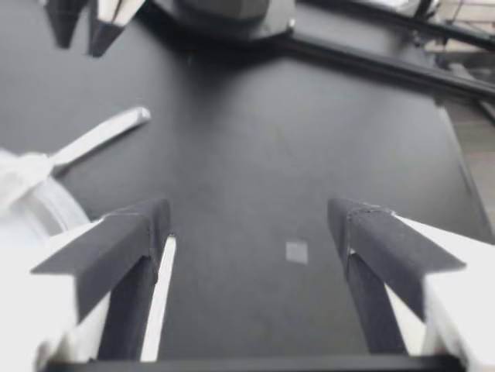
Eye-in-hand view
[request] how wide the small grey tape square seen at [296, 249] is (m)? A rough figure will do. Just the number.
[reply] 0.02
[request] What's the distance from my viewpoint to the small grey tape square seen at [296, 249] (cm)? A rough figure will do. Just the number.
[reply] 42
